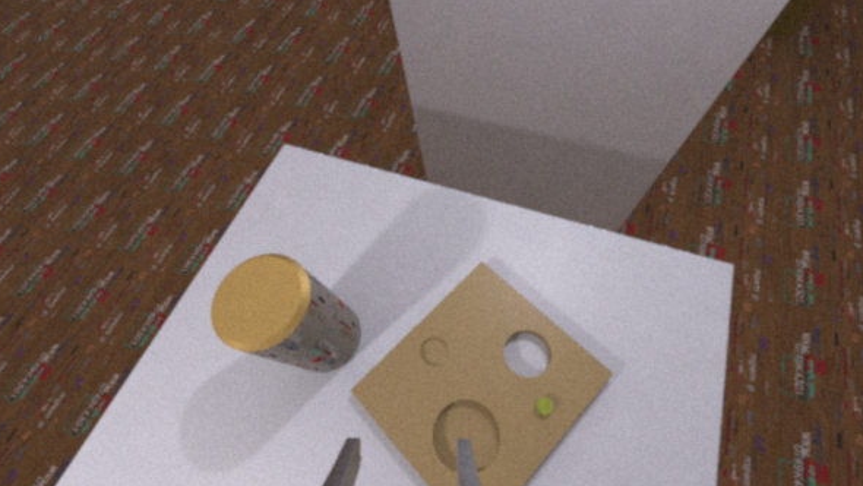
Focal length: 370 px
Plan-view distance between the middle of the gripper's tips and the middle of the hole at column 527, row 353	9.1 centimeters
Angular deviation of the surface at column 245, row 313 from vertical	90°
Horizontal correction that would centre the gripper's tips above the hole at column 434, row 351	6.4 centimeters
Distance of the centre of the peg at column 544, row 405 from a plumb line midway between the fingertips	7.9 centimeters
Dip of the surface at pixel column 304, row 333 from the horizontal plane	90°
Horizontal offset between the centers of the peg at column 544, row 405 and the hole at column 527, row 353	4.3 centimeters
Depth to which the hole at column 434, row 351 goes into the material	0.4 centimeters
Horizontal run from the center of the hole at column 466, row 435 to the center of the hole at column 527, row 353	8.3 centimeters
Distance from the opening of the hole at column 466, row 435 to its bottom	1.0 centimeters
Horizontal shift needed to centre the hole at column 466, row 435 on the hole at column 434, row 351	7.1 centimeters
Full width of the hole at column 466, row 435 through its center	5.3 centimeters
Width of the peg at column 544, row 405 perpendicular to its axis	1.3 centimeters
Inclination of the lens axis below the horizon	63°
